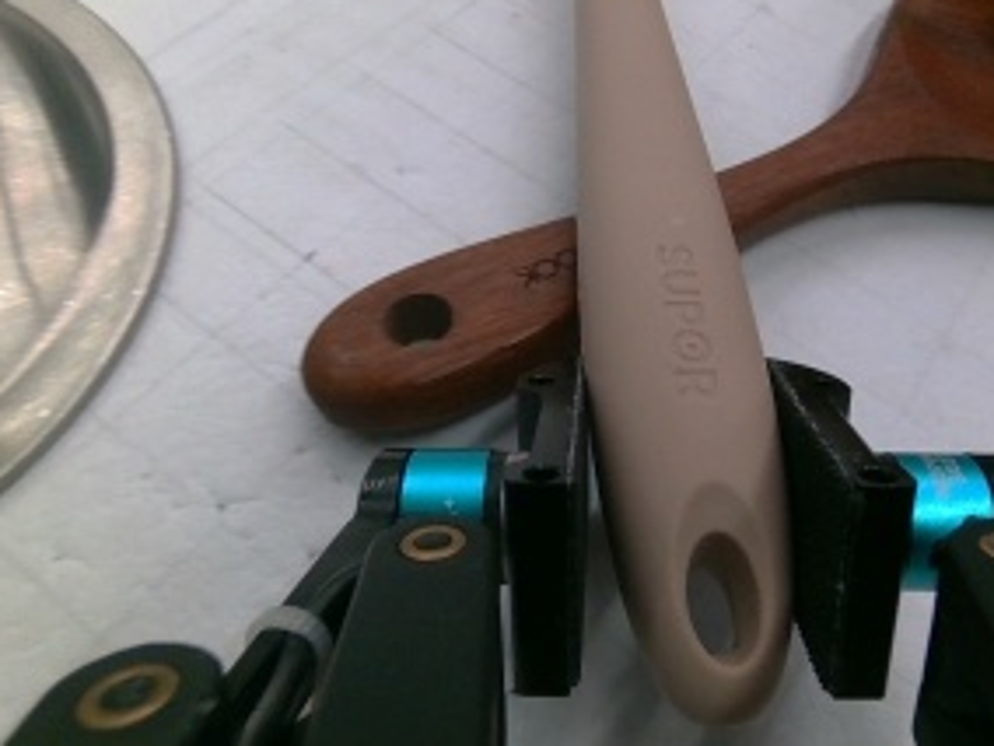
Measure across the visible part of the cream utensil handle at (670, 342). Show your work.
Actual size ≈ 1.9 cm
Edge pixels: (587, 354), (753, 332)
Size in the image = √((753 - 587)² + (354 - 332)²) = 167 px
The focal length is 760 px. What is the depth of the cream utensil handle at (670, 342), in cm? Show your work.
Depth = focal length × actual size / size in the image = 760 × 1.9 / 167 = 8.6 cm
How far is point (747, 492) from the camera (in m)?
0.07
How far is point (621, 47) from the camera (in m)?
0.11
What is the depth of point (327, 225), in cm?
13.1
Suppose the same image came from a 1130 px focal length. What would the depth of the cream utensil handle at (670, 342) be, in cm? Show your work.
Depth = focal length × actual size / size in the image = 1130 × 1.9 / 167 = 12.9 cm
